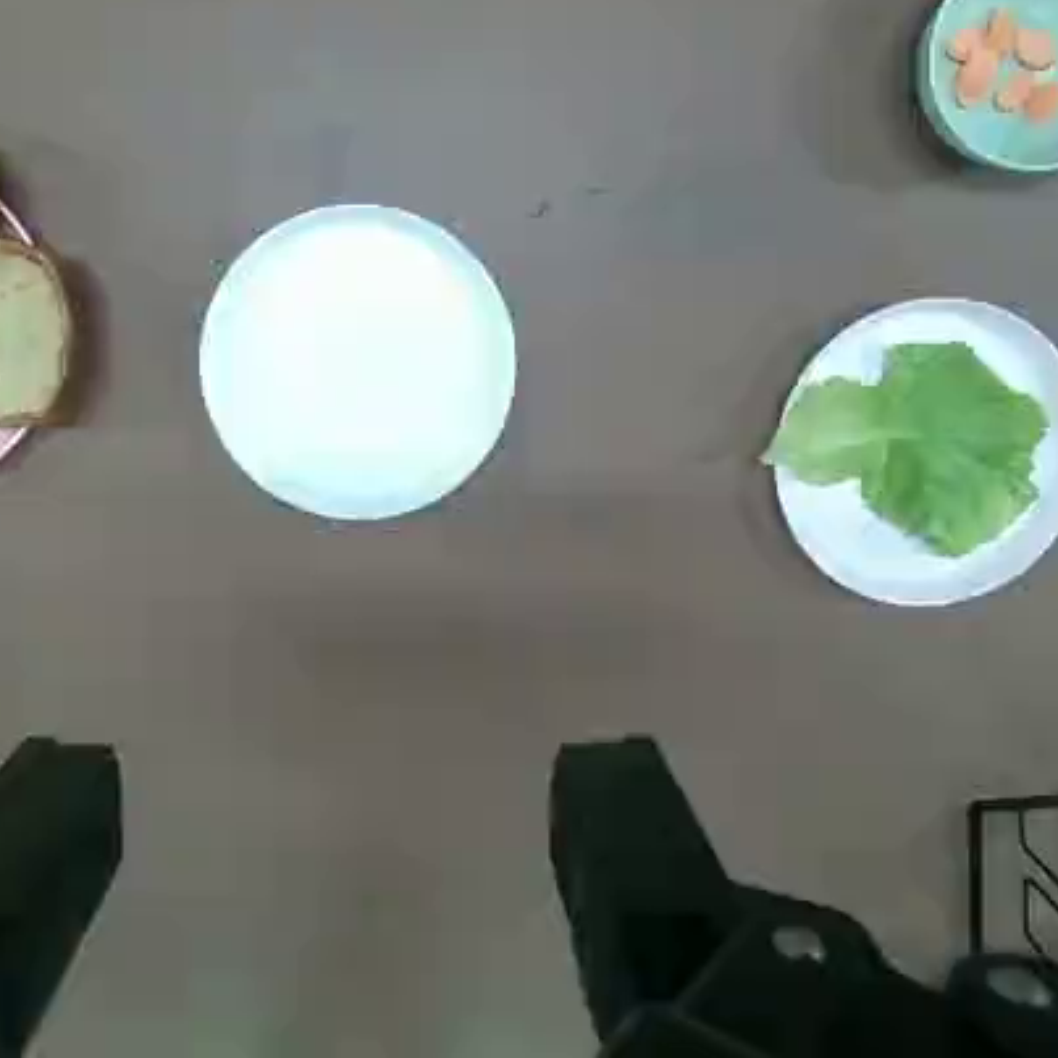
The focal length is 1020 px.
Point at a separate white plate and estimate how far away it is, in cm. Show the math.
Pixel: (355, 337)
Endpoints: (200, 362), (515, 362)
Size in pixels = 515 − 200 = 315 px
Actual size ≈ 18.5 cm
Depth = focal length × actual size ÷ size in pixels = 1020 × 18.5 ÷ 315 = 59.9 cm
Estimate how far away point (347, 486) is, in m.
0.611
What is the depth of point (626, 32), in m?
0.583
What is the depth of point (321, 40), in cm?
58.8
